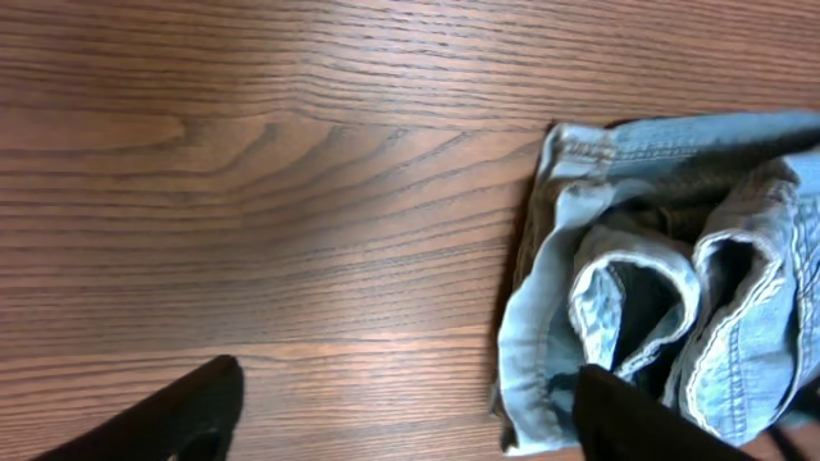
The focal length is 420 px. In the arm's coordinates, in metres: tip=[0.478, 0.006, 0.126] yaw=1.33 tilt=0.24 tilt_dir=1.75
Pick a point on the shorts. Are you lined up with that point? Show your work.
Shorts: pixel (666, 256)
Where the gripper would land: (353, 209)
Gap right in the picture ≈ 0.152 m
Gap up in the picture ≈ -0.018 m
Picture right, in the arm's axes = (cos(yaw), sin(yaw)) = (cos(1.33), sin(1.33)) = (0.238, 0.971)
Picture up, in the arm's axes = (-sin(yaw), cos(yaw)) = (-0.971, 0.238)
Move = gap right × picture right + gap up × picture up = 0.152 × (0.238, 0.971) + (-0.018) × (-0.971, 0.238) = (0.054, 0.143) m
New position = tip + move = (0.478, 0.006) + (0.054, 0.143) = (0.532, 0.149) m
Distance to move = √(0.054² + 0.143²) = 0.153 m
Lined up (within 0.02 m)? 0.153 ≥ 0.02, so no
